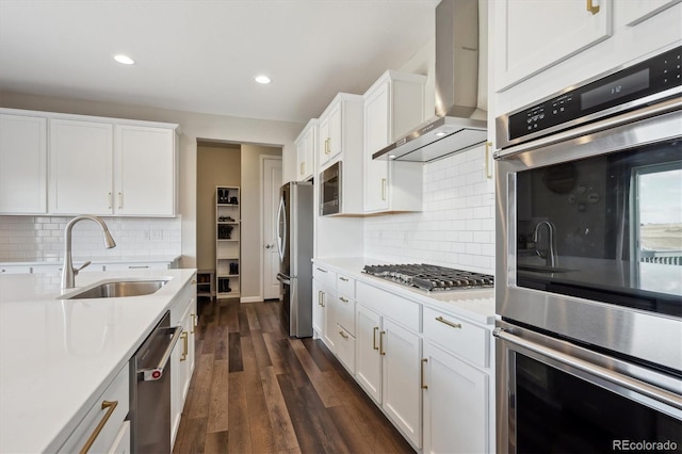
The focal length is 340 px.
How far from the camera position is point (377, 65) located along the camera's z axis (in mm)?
3078

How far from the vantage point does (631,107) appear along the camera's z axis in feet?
2.53

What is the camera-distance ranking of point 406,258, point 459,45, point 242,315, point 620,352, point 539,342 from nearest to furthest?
point 620,352, point 539,342, point 459,45, point 406,258, point 242,315

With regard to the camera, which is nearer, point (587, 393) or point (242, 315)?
point (587, 393)

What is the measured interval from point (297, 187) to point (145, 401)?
113 inches

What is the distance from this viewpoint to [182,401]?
205cm

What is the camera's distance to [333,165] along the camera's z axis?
328 cm

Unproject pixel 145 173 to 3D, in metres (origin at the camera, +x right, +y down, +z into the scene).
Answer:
(-2.22, -0.61, 3.88)

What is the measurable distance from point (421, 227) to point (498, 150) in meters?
1.61

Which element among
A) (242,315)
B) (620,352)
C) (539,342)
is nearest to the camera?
(620,352)

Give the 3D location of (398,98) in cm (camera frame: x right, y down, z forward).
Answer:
(44, -98, 261)

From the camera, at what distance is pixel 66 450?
1.92 ft

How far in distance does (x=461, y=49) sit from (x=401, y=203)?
1097 mm

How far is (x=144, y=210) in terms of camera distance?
153 inches

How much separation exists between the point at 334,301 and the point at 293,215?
119 cm

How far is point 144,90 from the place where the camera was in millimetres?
3648

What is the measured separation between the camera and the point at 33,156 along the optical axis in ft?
11.6

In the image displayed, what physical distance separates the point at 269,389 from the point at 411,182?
189cm

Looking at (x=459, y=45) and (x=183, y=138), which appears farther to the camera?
(x=183, y=138)

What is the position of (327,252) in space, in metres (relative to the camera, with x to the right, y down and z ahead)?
(-0.14, 0.27, 3.71)

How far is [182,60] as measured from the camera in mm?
3004

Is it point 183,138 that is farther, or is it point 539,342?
point 183,138

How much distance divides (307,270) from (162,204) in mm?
1852
